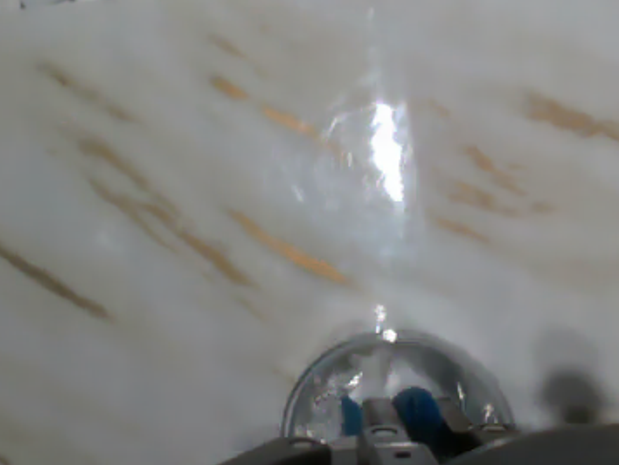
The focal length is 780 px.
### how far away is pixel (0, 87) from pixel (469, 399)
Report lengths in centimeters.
Roughly 28.8 cm.

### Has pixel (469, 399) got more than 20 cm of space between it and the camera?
yes

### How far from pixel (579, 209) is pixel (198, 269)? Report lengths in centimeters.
The distance is about 19.2 cm.

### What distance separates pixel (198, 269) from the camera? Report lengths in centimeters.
39.7 cm.

